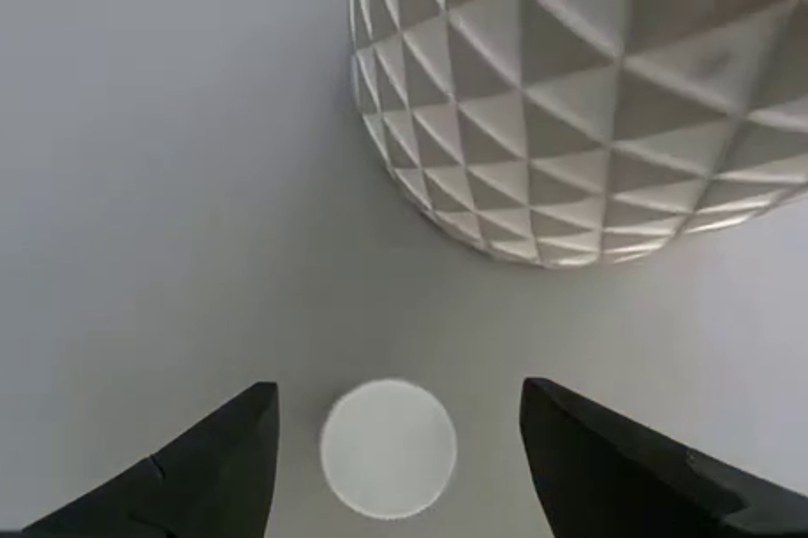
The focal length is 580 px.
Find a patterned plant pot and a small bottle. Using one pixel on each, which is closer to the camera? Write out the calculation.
Patterned plant pot: at (590, 123), depth ~ 9.4 cm
Small bottle: at (391, 450), depth ~ 11.5 cm
Compare the depths: 9.4 < 11.5
Closer: patterned plant pot
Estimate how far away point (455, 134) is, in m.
0.123
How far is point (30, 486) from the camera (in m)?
0.164
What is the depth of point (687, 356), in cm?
18.3
